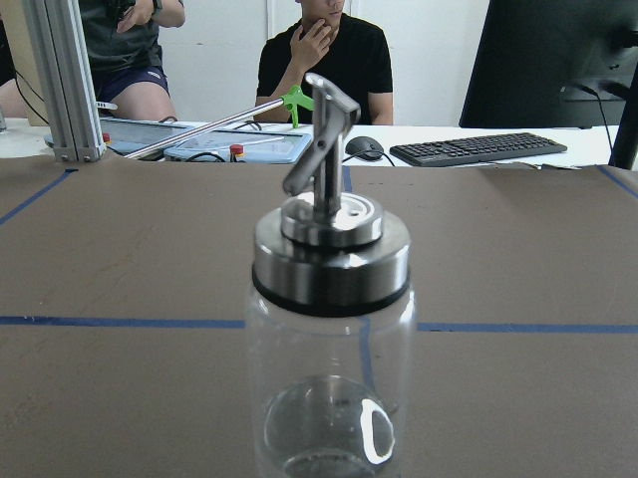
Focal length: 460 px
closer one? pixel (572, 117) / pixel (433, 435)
pixel (433, 435)

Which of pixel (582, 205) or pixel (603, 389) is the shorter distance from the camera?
pixel (603, 389)

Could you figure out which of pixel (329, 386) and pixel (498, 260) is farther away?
pixel (498, 260)

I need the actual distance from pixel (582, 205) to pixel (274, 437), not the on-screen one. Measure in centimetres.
58.2cm

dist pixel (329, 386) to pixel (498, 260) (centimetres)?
37.1cm

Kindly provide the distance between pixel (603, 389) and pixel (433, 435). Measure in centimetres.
13.2cm

